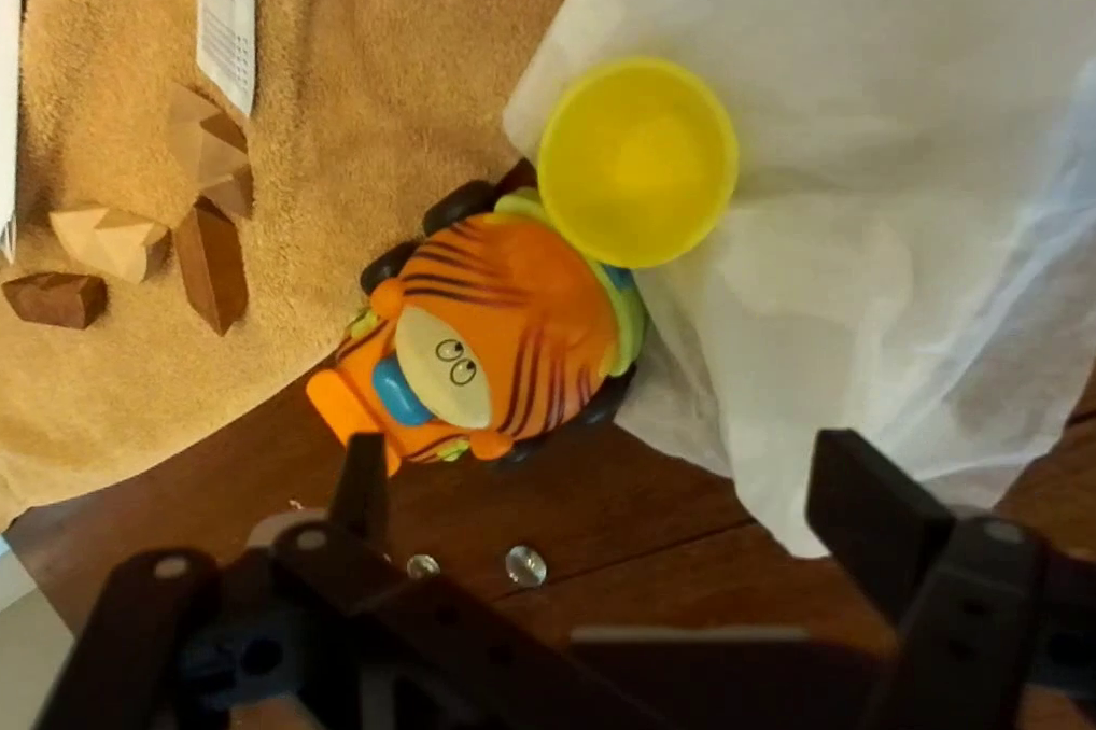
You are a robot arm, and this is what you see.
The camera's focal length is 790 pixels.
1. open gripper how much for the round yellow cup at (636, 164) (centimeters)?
5.8
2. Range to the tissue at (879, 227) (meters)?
0.224
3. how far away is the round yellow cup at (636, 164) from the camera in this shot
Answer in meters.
0.236
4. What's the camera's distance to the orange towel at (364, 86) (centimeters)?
30.5
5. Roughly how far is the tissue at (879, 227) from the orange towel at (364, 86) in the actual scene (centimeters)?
18.8
